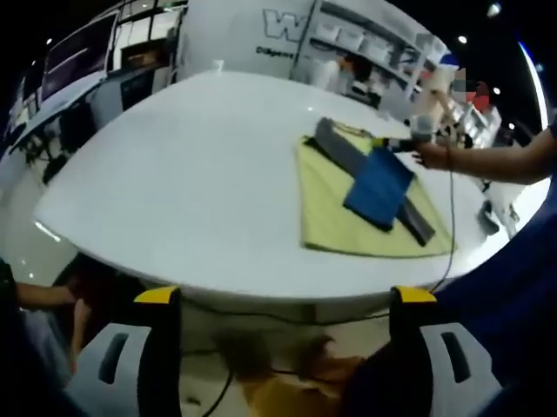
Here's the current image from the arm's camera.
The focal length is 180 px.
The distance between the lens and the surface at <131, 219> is 16.6 cm.
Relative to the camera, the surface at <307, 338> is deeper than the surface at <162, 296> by 64.9 cm.
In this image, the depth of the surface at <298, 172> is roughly 28.9 cm.
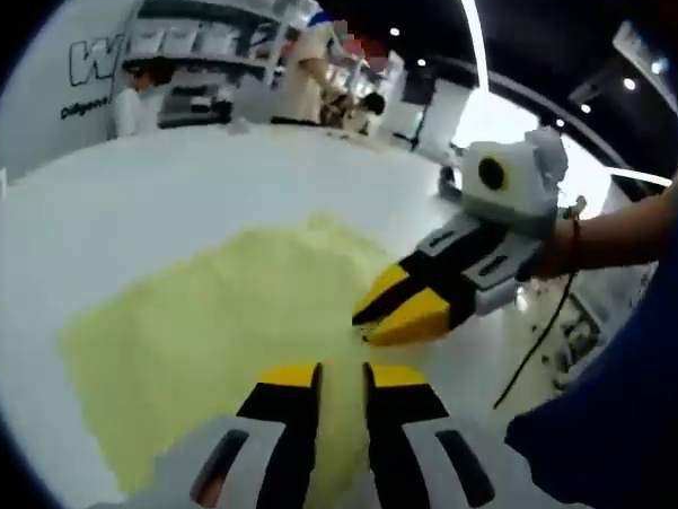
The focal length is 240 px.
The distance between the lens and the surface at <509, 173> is 12.1 cm.
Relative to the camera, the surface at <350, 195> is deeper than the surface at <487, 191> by 33.0 cm.
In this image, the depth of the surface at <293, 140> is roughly 83.9 cm.
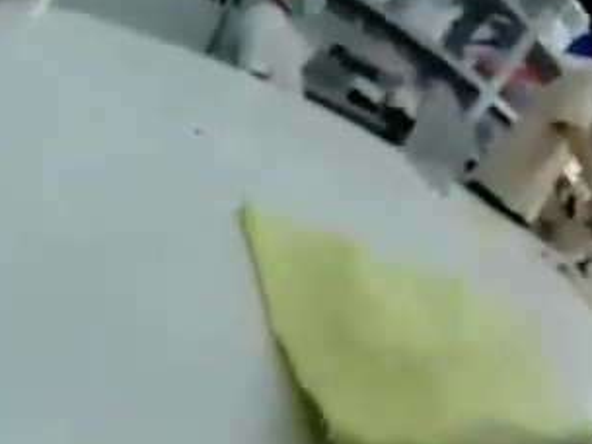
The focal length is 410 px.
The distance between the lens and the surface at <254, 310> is 22.6 cm.
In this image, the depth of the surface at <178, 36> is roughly 233.7 cm.
